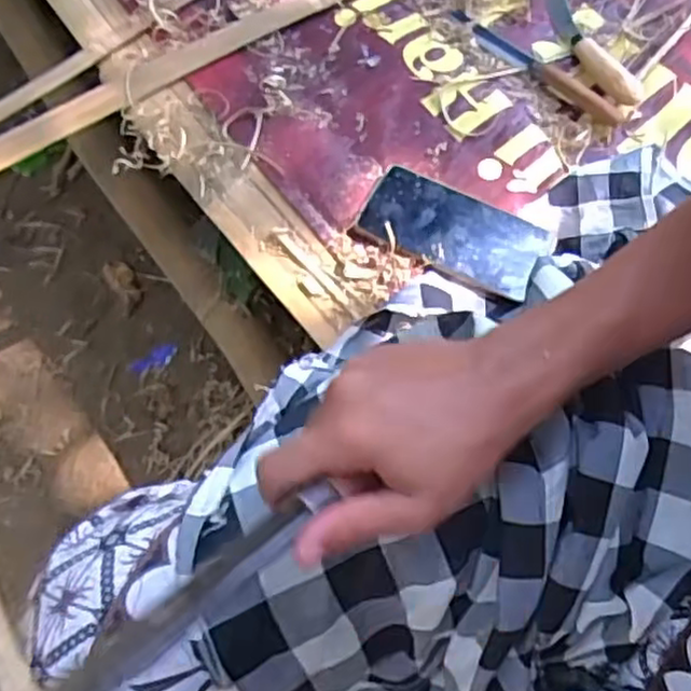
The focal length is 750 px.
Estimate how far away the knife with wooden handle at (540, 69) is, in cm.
76.2
